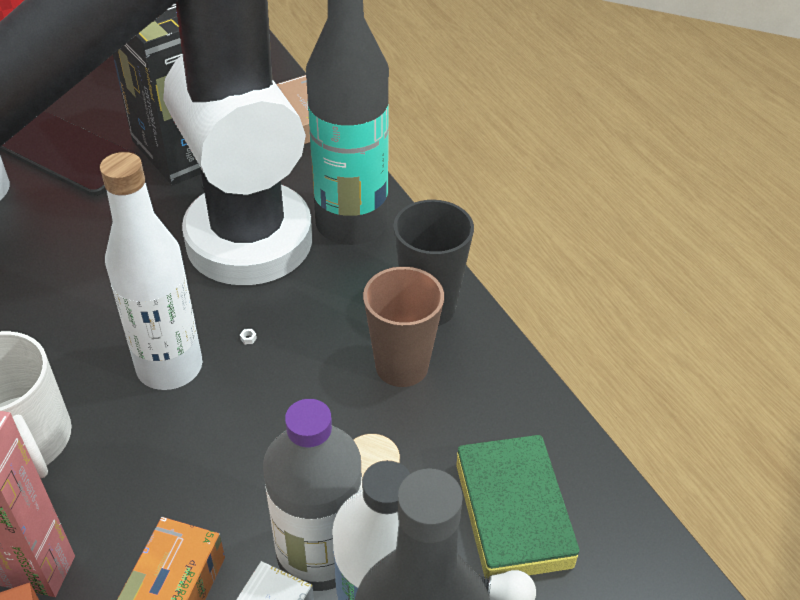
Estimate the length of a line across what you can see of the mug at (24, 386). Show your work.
Actual size ≈ 11.3 cm
Edge pixels: (4, 332), (52, 460)
Apparent size = √((52 - 4)² + (460 - 332)²) = 137 px
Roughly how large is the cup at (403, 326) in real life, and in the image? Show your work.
Actual size ≈ 10.7 cm
Edge pixels: (403, 267), (403, 386)
Apparent size = 386 - 267 = 119 px
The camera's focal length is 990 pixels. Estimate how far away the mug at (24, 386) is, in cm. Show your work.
Depth = focal length × actual size / apparent size = 990 × 11.3 / 137 = 81.7 cm
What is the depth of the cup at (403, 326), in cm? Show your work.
Depth = focal length × actual size / apparent size = 990 × 10.7 / 119 = 89.0 cm
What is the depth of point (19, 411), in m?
0.768
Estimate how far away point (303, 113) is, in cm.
112.1
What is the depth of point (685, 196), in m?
2.497
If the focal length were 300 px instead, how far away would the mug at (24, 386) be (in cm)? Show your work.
Depth = focal length × actual size / apparent size = 300 × 11.3 / 137 = 24.7 cm
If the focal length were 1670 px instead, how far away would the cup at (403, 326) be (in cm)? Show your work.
Depth = focal length × actual size / apparent size = 1670 × 10.7 / 119 = 150.2 cm
